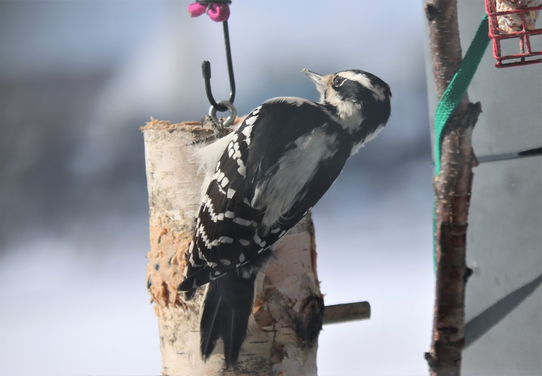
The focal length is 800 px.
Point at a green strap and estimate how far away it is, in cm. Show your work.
Pixel: (455, 100)
Opposite edges: (433, 263), (485, 16)
Size in the image = sqrt((485 - 433)^2 + (263 - 16)^2) = 252 px
Physical size ≈ 14.3 cm
Depth = focal length * physical size / size in the image = 800 * 14.3 / 252 = 45.4 cm
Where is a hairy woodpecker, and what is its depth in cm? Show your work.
Pixel: (271, 191)
Opposite edges: (201, 355), (351, 69)
Size in the image = sqrt((351 - 201)^2 + (355 - 69)^2) = 323 px
Physical size ≈ 18.5 cm
Depth = focal length * physical size / size in the image = 800 * 18.5 / 323 = 45.8 cm
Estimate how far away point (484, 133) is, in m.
0.63
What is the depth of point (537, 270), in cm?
59.2
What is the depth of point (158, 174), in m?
0.49
